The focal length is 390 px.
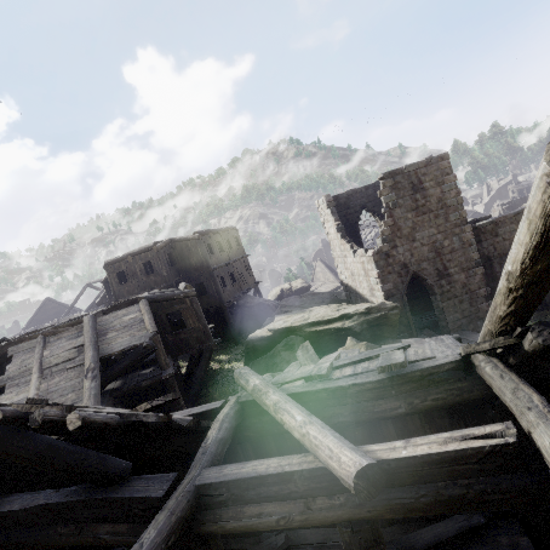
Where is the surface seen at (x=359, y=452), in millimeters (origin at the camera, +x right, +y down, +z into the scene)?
(966, 2091, 4683)

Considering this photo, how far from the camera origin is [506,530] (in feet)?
23.3

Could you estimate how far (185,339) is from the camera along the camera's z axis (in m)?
18.2

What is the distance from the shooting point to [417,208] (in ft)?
72.9

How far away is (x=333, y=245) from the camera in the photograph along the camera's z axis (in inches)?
1053

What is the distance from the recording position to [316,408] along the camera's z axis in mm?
7653

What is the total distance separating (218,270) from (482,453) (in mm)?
25803

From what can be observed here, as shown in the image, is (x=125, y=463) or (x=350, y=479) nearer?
(x=350, y=479)

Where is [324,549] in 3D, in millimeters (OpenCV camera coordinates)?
(913, 5326, 7666)

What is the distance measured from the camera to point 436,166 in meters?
22.4

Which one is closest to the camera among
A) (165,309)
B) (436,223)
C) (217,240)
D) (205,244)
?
(165,309)

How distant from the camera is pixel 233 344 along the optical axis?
28901mm

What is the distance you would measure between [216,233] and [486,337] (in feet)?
89.2

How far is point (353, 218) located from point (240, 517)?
23.9 meters

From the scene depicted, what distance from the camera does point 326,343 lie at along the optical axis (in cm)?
2024

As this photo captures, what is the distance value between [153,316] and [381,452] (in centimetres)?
1427

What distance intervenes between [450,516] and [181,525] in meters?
5.31

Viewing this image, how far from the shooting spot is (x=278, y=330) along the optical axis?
68.2 feet

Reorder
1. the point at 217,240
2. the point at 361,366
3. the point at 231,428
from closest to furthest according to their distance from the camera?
the point at 231,428
the point at 361,366
the point at 217,240

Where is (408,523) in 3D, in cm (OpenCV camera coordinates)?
(253, 480, 776)

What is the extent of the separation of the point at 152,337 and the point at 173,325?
22.9 feet

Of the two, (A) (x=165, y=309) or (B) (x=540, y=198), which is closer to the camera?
(B) (x=540, y=198)
